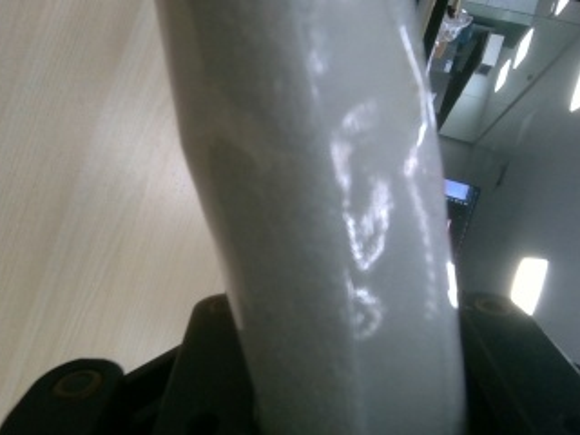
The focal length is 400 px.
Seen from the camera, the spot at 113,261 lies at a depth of 30 centimetres.
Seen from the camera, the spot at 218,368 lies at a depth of 7 centimetres.
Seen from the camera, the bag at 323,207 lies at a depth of 6 centimetres.
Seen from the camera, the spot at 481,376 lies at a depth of 6 centimetres.
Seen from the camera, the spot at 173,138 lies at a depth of 33 centimetres.
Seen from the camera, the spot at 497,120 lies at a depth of 382 centimetres.
